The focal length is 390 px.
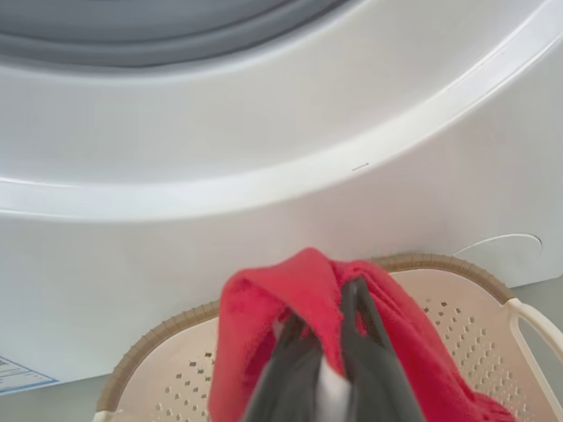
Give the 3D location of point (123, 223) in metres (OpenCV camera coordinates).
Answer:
(-0.090, 0.008, 0.243)

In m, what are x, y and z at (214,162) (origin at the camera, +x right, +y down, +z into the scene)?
(-0.037, -0.027, 0.236)

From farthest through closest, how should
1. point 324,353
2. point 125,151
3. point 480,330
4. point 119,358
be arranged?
point 119,358
point 480,330
point 125,151
point 324,353

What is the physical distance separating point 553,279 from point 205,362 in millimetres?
386

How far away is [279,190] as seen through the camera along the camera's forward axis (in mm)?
240

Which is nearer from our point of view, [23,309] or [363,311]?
[363,311]

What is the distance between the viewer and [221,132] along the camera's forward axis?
0.224m

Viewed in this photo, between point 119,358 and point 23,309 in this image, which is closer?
point 23,309

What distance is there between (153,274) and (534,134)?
269 millimetres

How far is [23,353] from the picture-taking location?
0.346 metres

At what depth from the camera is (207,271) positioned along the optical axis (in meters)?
0.289

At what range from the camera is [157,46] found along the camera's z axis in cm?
18.7

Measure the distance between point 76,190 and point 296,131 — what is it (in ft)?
0.420

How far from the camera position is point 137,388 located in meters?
0.288

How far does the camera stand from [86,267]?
0.269 metres

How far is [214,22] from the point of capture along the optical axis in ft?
0.596

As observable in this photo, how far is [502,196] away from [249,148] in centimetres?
18.5

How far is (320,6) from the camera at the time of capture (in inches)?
6.99

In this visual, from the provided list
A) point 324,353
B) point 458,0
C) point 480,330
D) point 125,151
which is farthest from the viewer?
point 480,330

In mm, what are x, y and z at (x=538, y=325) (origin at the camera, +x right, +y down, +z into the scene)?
(162, 72, 218)

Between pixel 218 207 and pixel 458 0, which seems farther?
pixel 218 207

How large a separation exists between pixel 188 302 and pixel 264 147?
6.00 inches

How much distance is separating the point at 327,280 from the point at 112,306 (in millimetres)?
261
